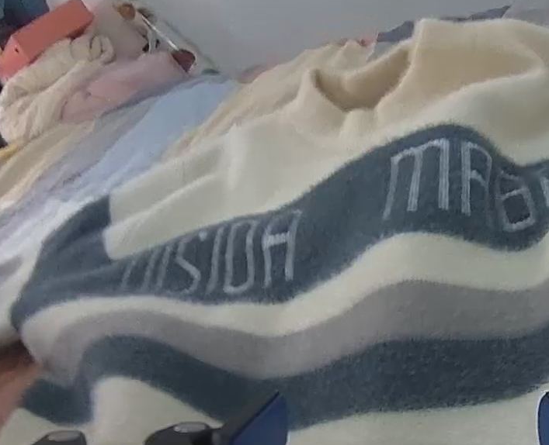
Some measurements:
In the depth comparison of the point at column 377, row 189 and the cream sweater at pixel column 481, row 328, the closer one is the cream sweater at pixel column 481, row 328.
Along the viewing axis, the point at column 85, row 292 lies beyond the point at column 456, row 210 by 12.8 cm.
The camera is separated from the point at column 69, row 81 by 189.9 cm.
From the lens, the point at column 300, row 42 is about 192.8 cm away.
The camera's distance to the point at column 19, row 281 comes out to 49.1 cm.
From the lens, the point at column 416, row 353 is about 21.1 cm away.
